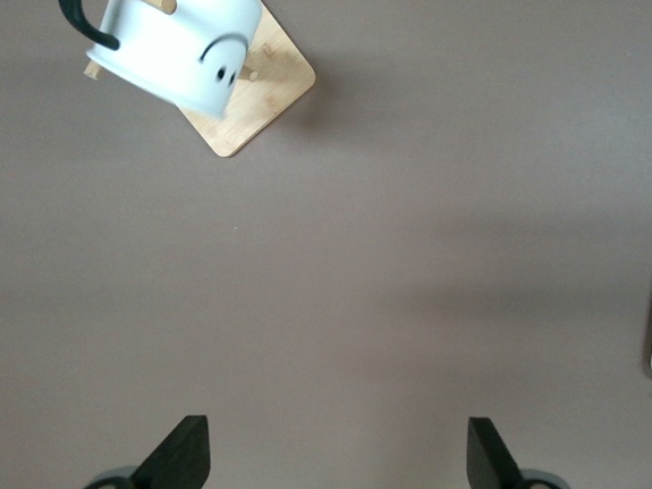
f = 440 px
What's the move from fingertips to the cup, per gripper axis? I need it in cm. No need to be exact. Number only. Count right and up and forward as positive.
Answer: -10, 18, 11
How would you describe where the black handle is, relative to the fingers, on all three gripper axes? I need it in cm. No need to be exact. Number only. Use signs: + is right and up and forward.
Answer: -14, 19, 9
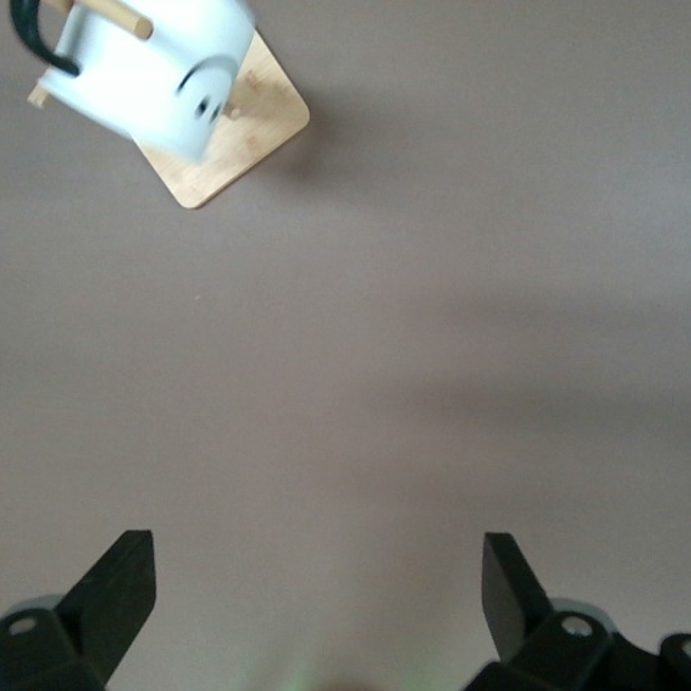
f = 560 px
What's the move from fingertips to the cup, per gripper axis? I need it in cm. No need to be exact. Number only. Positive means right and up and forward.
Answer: -8, 18, 12
